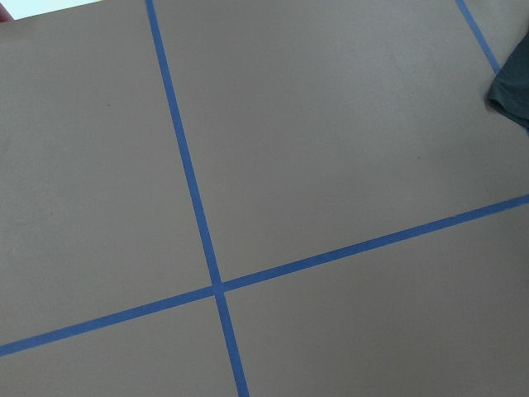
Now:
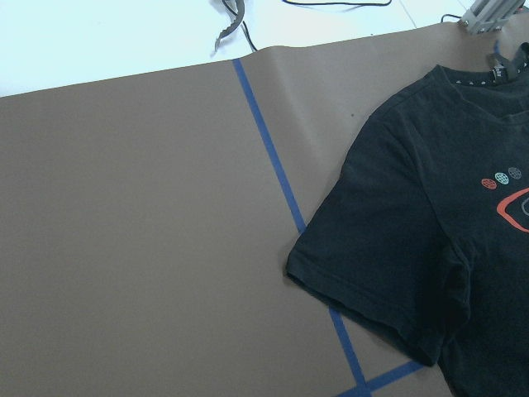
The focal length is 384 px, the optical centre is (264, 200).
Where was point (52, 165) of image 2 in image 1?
[291, 17]
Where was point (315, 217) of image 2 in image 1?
[510, 59]
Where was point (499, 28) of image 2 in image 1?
out of view
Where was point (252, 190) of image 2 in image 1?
[452, 37]
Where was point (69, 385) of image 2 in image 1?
[328, 169]
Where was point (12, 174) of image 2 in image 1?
[263, 24]
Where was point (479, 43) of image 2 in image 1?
out of view
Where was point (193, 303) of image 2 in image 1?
[413, 120]
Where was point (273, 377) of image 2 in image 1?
[483, 175]
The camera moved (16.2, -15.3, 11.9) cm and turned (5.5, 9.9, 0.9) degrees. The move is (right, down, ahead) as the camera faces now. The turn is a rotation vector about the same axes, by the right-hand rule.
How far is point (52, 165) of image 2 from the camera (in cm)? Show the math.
In image 1: (291, 17)
Lens distortion: small
Without the rotation = (291, 17) rotated by (-5.5, -9.9, -0.9) degrees = (222, 60)
Parallax in x = 222 - 52 = 170 px
Pixels from centre = 222 - 264 = -42 px
Depth = (focal length × move right - pixels from centre × move ahead) / parallax = (384 × 16.2 - (-42) × 11.9) / 170 = (6220.8 - (-499.8)) / 170 = 6720.6 / 170 = 39.5 cm
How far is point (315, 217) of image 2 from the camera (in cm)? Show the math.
In image 1: (510, 59)
Lens distortion: small
Without the rotation = (510, 59) rotated by (-5.5, -9.9, -0.9) degrees = (418, 107)
Parallax in y = 107 - 217 = -110 px
Pixels from centre = 107 - 200 = -93 px
Depth = (focal length × move down - pixels from centre × move ahead) / parallax = (384 × (-15.3) - (-93) × 11.9) / (-110) = (-5875.2 - (-1106.7)) / (-110) = -4768.5 / (-110) = 43.4 cm
